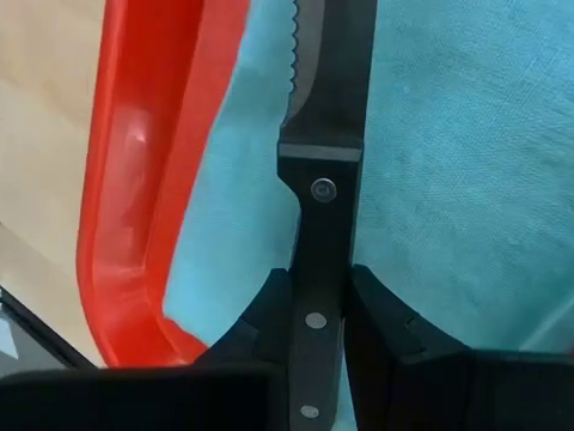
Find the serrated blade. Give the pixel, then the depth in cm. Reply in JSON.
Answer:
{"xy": [333, 60], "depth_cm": 8.4}

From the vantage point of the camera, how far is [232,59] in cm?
11.9

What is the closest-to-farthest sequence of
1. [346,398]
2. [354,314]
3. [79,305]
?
1. [354,314]
2. [346,398]
3. [79,305]

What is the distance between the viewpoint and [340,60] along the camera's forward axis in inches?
3.29

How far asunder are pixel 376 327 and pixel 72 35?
0.163 m

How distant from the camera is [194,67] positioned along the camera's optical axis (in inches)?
4.96

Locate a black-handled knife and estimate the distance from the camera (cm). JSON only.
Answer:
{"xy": [321, 228], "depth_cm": 9.2}

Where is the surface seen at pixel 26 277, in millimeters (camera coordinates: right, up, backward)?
(-155, -37, -226)

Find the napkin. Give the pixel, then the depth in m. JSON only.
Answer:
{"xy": [462, 180], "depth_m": 0.096}

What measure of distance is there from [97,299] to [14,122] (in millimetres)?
103

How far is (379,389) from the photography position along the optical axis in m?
0.070

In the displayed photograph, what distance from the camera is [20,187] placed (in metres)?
0.201

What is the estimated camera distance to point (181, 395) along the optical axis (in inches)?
1.38

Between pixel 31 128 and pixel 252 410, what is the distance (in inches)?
7.81

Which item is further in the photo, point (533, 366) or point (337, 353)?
point (337, 353)

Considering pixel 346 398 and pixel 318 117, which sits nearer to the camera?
pixel 318 117

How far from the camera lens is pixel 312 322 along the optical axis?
0.320ft

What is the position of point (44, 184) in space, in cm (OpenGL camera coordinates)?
(-12.2, 1.5, -19.1)

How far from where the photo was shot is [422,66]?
93 mm

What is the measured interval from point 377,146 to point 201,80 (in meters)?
0.063
